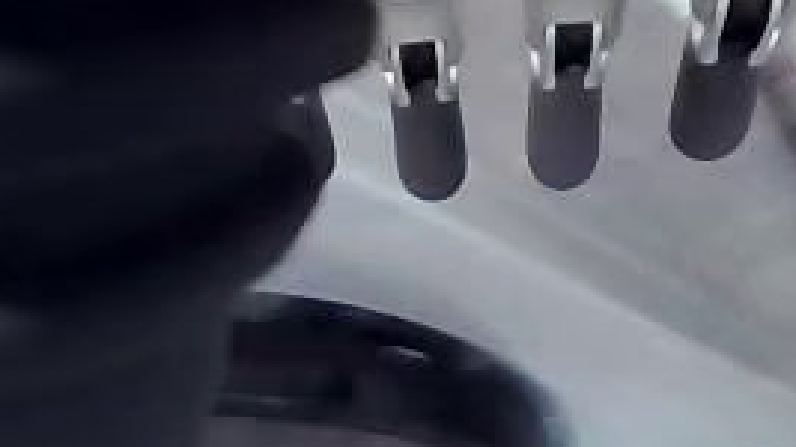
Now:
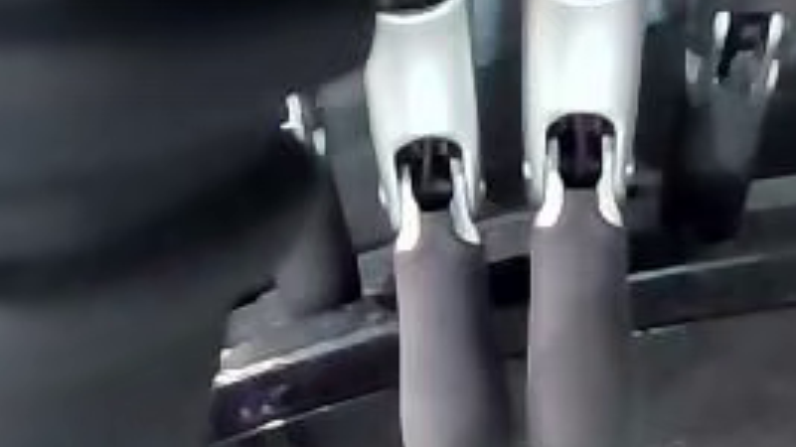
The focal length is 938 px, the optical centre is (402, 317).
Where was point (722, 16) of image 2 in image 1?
on the gripper
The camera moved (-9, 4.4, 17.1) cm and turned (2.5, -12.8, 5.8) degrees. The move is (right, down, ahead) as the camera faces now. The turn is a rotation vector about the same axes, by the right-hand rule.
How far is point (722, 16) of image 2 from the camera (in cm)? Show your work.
Same point in image 1: it moves with the camera, so can't triangulate
Depth by eye ≈ 12.9 cm
